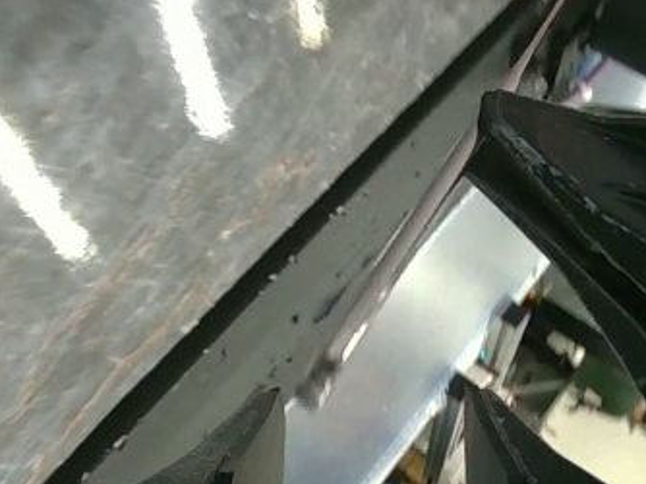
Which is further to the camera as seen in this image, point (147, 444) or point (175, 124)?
point (147, 444)

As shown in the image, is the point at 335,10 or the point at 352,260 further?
the point at 352,260

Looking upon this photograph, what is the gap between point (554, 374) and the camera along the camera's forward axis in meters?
5.331

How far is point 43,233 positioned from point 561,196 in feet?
0.424

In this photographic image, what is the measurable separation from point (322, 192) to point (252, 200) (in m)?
0.051

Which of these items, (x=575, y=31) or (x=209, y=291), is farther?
(x=575, y=31)

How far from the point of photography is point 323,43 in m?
0.258

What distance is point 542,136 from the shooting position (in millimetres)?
183

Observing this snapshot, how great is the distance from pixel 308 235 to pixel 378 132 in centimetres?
5.4

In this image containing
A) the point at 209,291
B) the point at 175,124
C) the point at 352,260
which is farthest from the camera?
the point at 352,260

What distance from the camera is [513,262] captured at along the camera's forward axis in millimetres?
758

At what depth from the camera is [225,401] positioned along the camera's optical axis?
0.346m

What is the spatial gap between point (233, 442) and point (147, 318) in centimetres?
15.9

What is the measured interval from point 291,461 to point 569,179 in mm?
360

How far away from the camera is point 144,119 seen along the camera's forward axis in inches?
8.14

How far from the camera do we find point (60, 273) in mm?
213

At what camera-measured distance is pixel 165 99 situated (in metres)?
0.209

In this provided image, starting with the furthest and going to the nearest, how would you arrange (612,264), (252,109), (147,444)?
(147,444), (252,109), (612,264)

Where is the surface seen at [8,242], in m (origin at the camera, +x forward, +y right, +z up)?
(0.191, -0.076, -0.001)

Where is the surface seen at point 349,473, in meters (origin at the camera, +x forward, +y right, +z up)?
(0.659, 0.023, -0.205)

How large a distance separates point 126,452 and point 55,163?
149 mm

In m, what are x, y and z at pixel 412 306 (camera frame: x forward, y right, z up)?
(0.533, 0.064, -0.046)

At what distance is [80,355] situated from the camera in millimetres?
241
